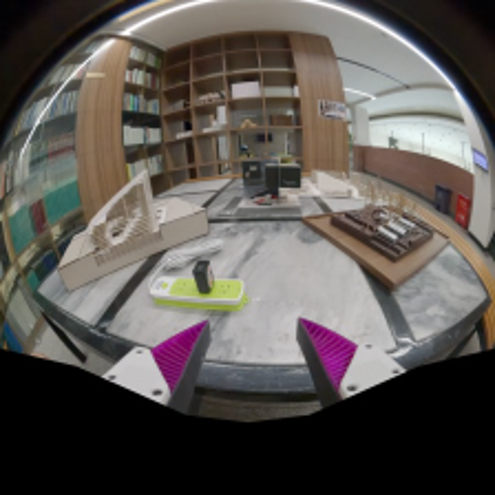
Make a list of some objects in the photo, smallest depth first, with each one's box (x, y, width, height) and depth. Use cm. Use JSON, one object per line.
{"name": "black box", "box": [192, 261, 22, 33], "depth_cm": 32.6}
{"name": "green white power strip", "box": [150, 276, 97, 36], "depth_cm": 34.5}
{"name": "brown architectural model", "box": [329, 206, 104, 55], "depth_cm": 46.4}
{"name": "white architectural model", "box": [57, 170, 151, 119], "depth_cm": 49.1}
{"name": "black box", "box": [278, 164, 23, 24], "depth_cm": 78.1}
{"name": "black box", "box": [265, 164, 16, 33], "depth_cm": 78.6}
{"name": "black box", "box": [243, 161, 20, 25], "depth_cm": 92.9}
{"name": "white architectural model", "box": [312, 170, 46, 27], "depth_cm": 113.8}
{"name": "white box", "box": [232, 82, 29, 17], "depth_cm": 222.1}
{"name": "white box", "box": [217, 106, 11, 18], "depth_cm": 240.9}
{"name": "white box", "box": [265, 86, 29, 11], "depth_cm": 387.8}

